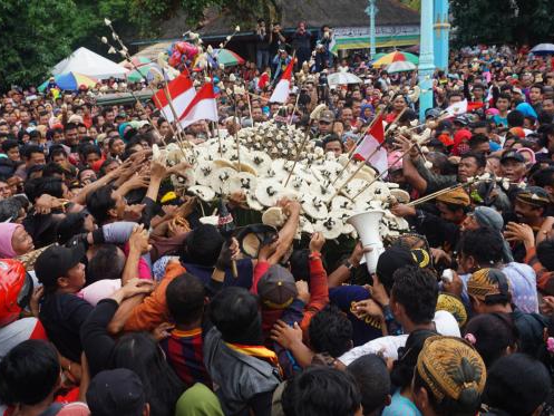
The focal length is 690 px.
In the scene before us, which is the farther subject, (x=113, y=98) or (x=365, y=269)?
(x=113, y=98)

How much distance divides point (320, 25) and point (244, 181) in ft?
94.1

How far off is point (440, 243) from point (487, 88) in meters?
10.0

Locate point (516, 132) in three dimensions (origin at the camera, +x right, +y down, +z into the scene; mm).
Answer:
(2897, -918, 8488)

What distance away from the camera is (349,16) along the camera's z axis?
33.6 meters

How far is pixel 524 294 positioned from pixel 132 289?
7.34 ft

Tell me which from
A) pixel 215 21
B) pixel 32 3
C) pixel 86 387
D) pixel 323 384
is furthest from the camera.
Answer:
pixel 215 21

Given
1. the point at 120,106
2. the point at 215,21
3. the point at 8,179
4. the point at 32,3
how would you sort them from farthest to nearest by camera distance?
the point at 215,21 → the point at 32,3 → the point at 120,106 → the point at 8,179

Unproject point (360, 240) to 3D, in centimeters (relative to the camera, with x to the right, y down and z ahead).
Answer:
(54, 21, 446)

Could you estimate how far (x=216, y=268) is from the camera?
144 inches

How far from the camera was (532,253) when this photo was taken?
474 cm

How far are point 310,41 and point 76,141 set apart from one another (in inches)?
808

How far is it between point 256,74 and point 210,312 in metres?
20.8

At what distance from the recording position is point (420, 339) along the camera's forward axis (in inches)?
119

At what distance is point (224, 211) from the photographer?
4.77 m

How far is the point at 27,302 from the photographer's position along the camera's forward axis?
3.71 m

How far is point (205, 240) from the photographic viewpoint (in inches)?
151

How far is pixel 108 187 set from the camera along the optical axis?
16.1 feet

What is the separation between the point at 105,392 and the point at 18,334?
2.95 ft

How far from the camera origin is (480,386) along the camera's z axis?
2.56 metres

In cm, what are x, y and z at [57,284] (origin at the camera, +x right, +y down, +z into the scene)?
(-117, 41, 361)

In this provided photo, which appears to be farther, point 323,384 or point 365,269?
point 365,269

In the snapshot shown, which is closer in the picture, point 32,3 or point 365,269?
point 365,269
